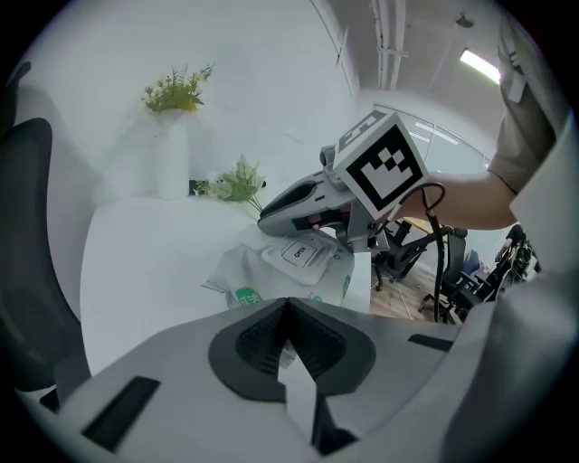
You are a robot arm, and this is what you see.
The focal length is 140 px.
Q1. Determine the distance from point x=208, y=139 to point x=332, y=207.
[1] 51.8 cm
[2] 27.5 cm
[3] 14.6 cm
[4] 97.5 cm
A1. 1

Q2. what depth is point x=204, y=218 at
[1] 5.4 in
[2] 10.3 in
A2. 2

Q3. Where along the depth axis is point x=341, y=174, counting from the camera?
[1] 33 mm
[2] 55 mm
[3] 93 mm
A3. 3

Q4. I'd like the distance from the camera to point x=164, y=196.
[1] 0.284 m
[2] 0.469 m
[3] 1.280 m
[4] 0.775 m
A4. 1

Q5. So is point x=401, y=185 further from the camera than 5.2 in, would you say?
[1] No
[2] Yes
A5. 1

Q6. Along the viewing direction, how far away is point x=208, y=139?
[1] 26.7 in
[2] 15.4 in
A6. 2

